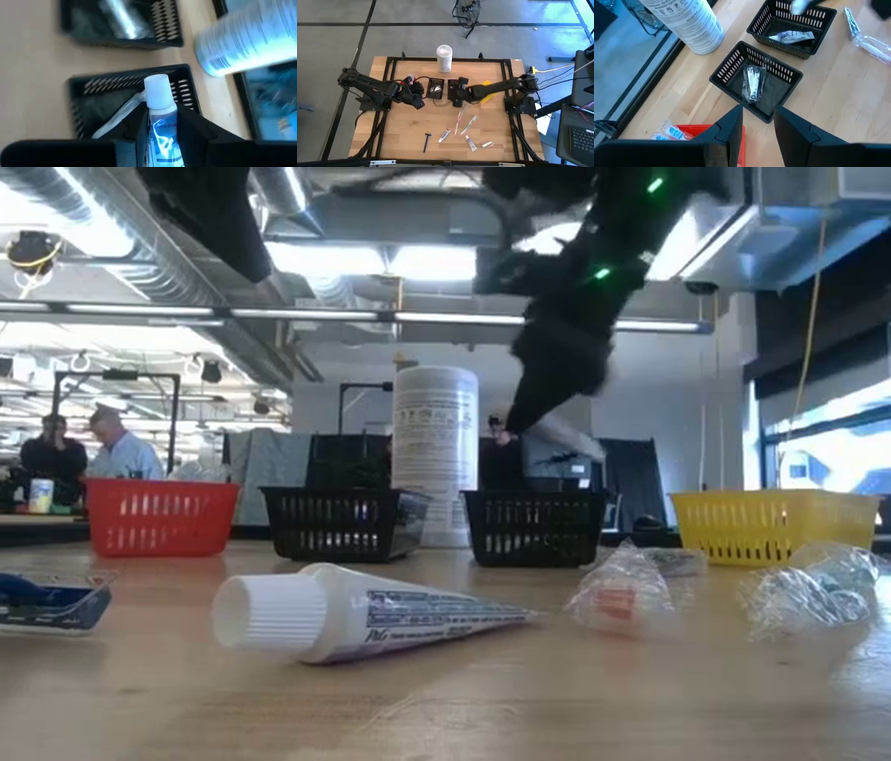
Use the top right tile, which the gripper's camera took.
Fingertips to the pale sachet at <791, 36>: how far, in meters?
0.283m.
